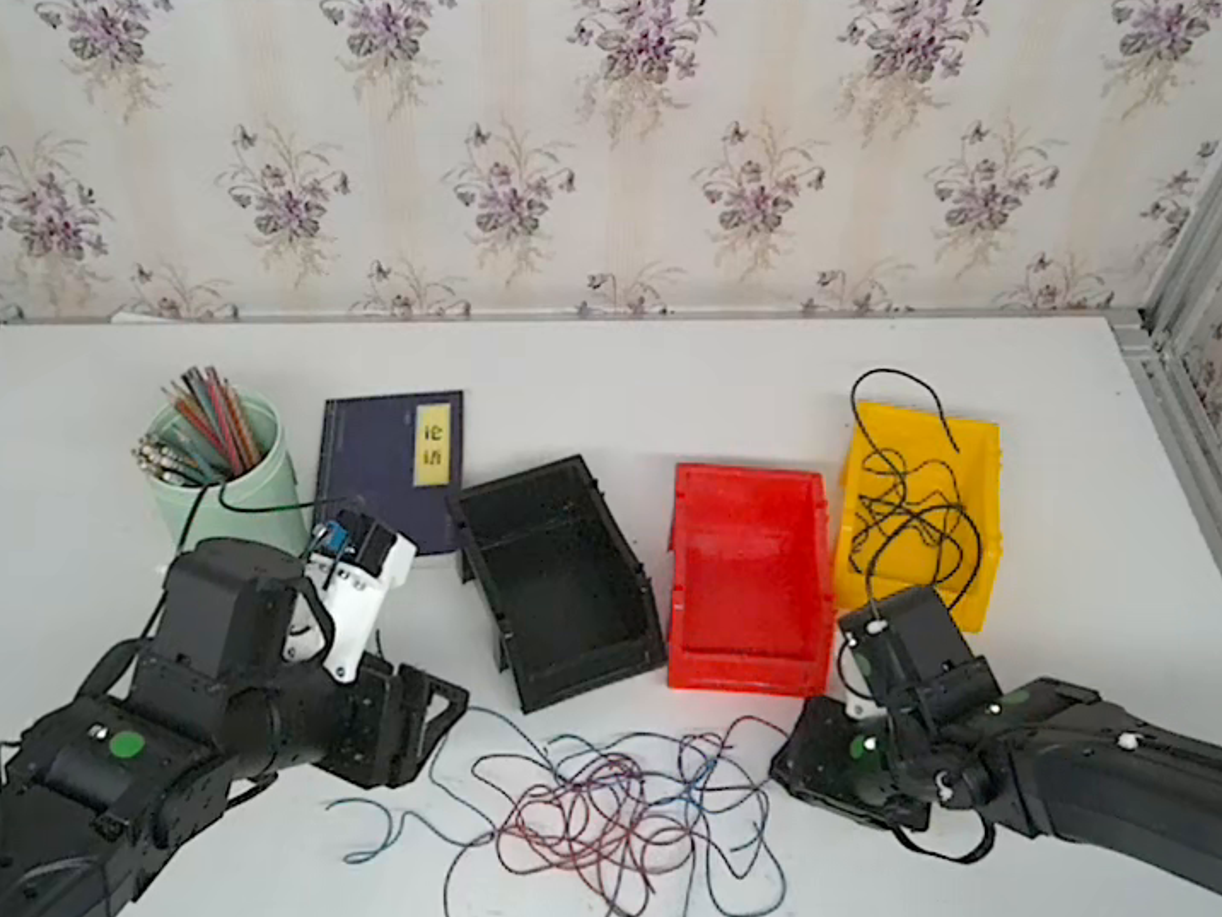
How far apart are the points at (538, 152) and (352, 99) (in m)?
0.175
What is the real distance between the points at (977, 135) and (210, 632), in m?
0.857
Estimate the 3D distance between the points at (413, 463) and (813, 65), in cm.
49.1
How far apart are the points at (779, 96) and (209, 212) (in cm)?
53.8
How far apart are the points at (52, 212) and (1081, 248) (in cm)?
99.8
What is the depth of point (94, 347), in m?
1.236
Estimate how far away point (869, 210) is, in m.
1.185
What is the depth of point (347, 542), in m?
0.701
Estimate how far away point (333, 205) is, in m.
1.177
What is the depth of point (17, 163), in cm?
114.4
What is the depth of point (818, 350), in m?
1.283
